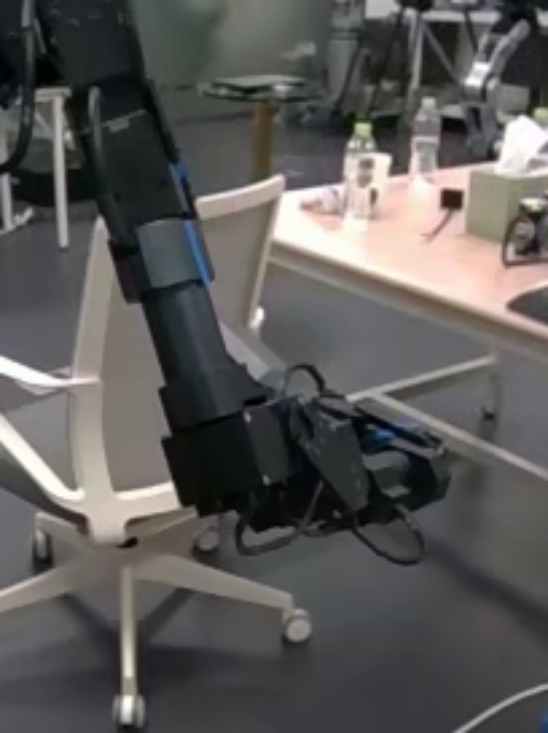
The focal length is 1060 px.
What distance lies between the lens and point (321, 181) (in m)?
6.050

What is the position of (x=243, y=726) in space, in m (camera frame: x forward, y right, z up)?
(1.873, -0.056, -0.656)

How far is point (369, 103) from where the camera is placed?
7714 mm

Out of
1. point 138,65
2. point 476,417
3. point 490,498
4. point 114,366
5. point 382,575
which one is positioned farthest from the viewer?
point 476,417

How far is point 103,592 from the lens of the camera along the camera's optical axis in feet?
7.474

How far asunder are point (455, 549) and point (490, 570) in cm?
11.4

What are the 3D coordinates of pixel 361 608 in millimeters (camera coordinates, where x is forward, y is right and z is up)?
(2258, 186, -523)

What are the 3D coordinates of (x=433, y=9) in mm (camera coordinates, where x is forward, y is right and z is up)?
(6178, 881, 1986)

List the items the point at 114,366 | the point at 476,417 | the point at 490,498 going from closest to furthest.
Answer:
the point at 114,366 → the point at 490,498 → the point at 476,417

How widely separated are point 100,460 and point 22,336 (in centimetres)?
218.4

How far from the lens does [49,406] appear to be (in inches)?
78.87

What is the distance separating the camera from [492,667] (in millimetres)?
2079

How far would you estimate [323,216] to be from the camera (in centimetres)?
235.0

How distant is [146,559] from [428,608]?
62.9 centimetres

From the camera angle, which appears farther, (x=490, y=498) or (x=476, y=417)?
(x=476, y=417)

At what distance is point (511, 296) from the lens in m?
1.816

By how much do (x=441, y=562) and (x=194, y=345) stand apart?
210.8 cm

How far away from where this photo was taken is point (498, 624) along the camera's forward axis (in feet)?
7.295

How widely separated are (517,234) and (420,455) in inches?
59.78

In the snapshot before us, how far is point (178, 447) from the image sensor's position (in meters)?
0.449

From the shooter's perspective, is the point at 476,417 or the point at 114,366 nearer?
the point at 114,366

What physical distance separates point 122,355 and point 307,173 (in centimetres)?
475.4

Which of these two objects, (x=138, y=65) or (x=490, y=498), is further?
(x=490, y=498)
